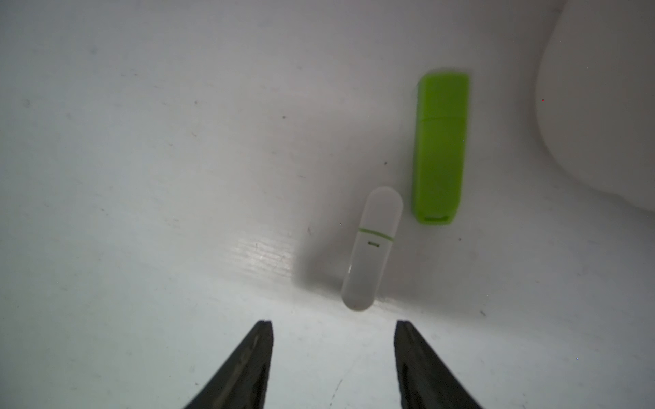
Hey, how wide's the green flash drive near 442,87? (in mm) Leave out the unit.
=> 19
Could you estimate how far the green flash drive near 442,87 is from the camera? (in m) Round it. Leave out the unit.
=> 0.09
